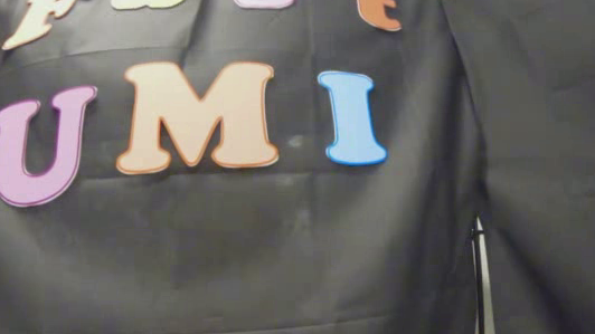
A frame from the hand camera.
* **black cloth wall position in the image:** x=215, y=283
